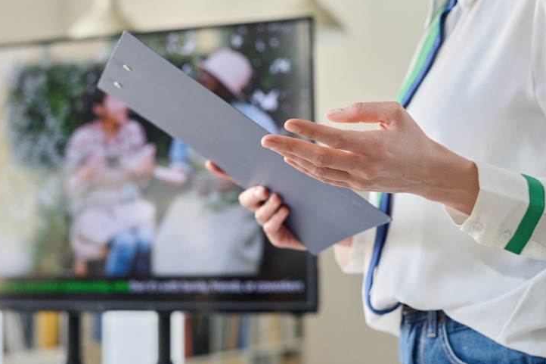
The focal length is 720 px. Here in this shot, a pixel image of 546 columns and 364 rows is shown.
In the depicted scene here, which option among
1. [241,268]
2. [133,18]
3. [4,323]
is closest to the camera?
[241,268]

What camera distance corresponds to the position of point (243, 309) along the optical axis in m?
1.75

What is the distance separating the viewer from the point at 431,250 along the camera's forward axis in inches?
33.8

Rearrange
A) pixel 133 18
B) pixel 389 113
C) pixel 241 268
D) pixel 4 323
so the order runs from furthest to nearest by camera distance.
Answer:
pixel 133 18, pixel 4 323, pixel 241 268, pixel 389 113

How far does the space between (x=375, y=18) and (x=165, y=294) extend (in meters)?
2.19

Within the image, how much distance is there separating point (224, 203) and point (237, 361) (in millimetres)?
1644

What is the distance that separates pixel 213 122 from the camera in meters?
0.83

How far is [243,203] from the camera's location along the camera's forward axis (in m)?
1.02

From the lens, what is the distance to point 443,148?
673mm

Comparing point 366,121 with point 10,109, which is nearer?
point 366,121

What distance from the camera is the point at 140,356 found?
2.85 meters

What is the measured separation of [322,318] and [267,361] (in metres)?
0.37

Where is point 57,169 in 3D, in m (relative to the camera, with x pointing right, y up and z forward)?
(-0.58, 0.03, 1.95)

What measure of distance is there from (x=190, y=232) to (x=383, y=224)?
102 centimetres

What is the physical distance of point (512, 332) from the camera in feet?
2.58

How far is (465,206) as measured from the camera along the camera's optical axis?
720mm

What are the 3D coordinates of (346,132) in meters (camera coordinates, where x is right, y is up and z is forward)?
(0.06, 0.04, 0.62)

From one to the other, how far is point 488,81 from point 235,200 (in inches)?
41.3

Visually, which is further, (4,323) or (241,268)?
(4,323)

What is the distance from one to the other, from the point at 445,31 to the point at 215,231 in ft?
3.27

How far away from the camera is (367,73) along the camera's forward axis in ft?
11.6

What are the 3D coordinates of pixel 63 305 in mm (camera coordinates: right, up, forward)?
(-544, -321, 1865)

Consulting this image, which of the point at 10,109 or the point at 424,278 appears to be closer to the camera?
the point at 424,278
